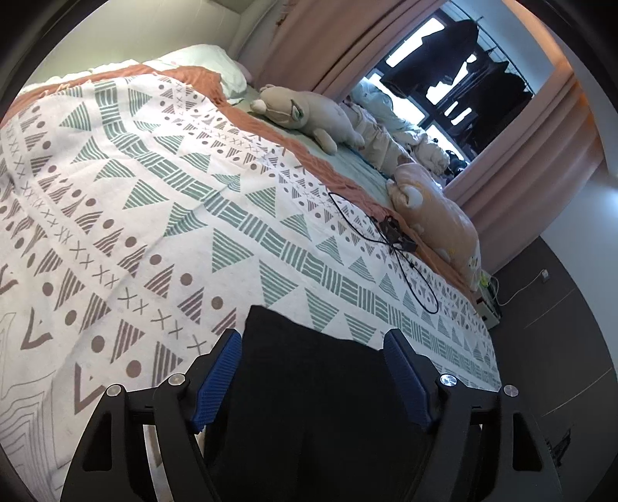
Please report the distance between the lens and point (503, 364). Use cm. 119.3 cm
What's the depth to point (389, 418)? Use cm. 25.3 cm
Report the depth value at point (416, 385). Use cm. 6.8 cm
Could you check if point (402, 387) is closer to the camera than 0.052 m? no
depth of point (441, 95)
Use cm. 148.9 cm
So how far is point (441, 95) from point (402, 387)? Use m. 2.440 m
